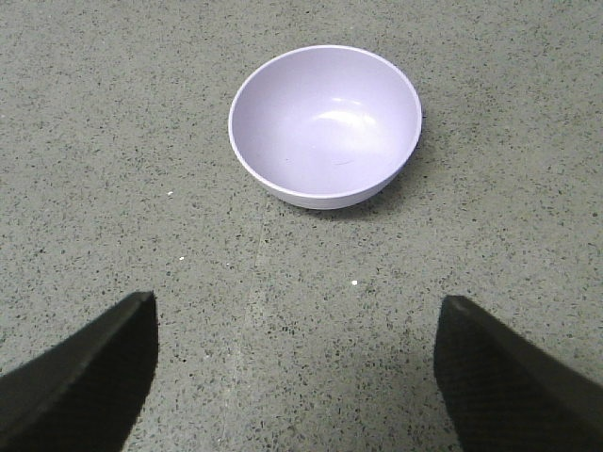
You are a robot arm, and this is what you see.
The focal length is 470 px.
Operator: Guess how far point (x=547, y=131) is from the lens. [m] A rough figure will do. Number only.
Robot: 0.37
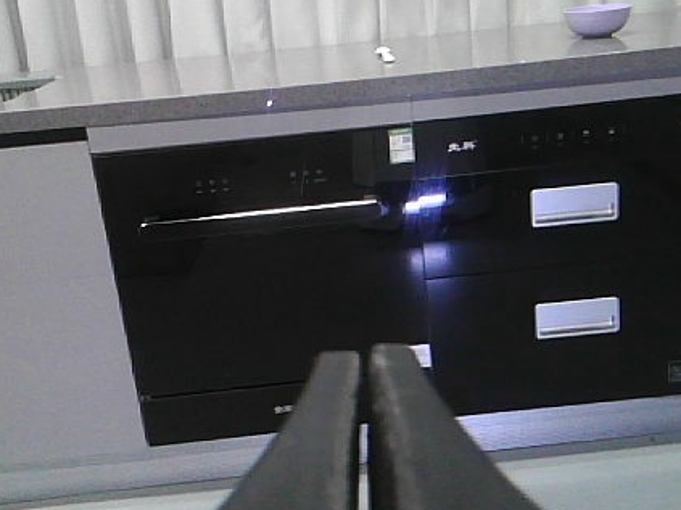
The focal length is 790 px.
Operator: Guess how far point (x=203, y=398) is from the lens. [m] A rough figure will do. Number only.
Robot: 1.61
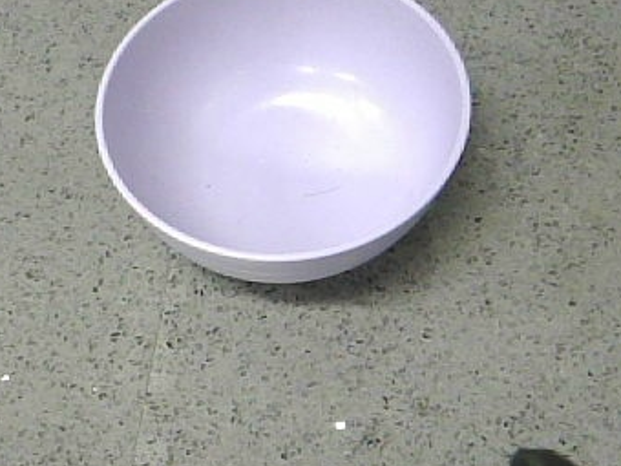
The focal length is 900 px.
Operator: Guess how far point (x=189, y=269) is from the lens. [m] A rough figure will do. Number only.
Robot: 0.35
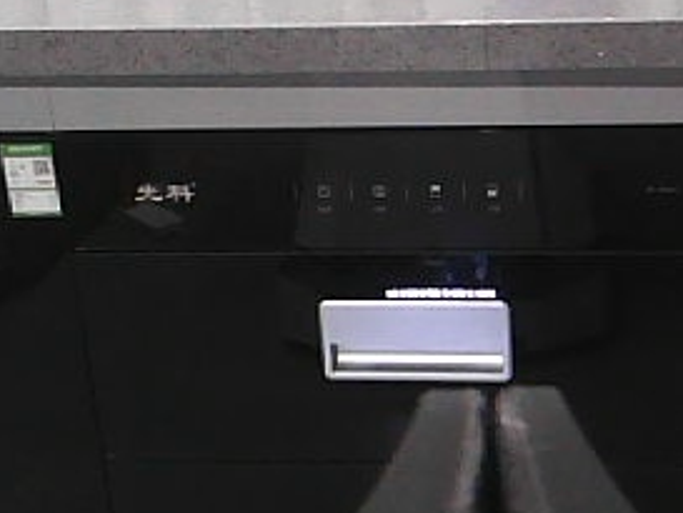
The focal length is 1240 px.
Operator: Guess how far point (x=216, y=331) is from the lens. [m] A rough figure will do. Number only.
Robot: 1.10
